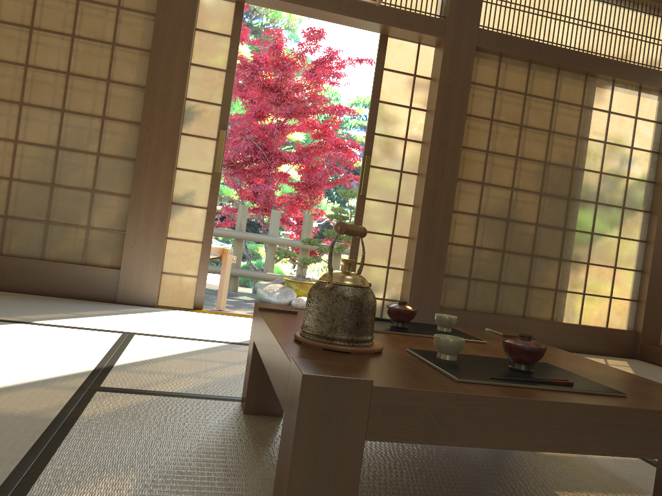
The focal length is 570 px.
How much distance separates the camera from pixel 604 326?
4.74m

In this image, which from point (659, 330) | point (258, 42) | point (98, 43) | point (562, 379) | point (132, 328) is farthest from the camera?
point (258, 42)

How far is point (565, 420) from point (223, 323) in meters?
2.75

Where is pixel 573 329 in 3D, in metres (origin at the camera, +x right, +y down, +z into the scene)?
(1.95, 0.66, 4.62)

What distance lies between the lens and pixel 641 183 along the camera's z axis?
15.6 ft

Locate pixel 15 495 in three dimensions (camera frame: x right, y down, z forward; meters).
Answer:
(-0.63, 0.49, 1.14)

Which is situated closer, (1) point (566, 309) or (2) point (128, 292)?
(2) point (128, 292)

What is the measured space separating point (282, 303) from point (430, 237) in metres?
2.04

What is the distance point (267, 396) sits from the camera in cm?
186

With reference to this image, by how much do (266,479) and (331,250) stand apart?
1.88 feet

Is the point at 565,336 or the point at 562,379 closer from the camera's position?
the point at 562,379

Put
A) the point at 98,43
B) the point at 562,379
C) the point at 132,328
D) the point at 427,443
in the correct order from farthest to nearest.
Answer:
the point at 98,43
the point at 132,328
the point at 562,379
the point at 427,443

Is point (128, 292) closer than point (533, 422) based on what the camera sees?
No

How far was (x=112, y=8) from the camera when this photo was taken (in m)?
3.85

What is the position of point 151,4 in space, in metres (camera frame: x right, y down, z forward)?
(-1.22, -1.66, 3.90)

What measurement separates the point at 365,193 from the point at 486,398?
333 centimetres

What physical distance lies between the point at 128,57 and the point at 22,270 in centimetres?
158

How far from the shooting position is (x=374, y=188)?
4.39 metres

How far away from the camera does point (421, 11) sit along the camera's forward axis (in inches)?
170

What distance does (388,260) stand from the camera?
443 centimetres

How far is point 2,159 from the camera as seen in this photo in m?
3.74

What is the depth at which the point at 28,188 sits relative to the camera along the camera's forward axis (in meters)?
3.78

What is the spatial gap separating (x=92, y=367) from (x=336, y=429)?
4.82 feet
